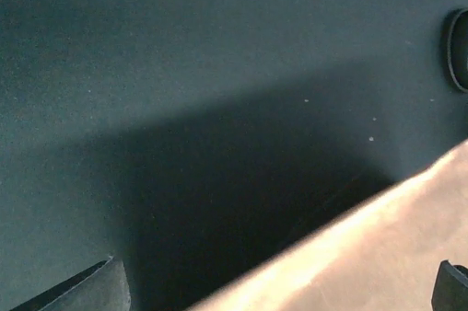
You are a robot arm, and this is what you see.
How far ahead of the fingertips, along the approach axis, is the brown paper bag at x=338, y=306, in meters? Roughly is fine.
around 0.04 m
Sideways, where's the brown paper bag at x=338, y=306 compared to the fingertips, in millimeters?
right 24 mm
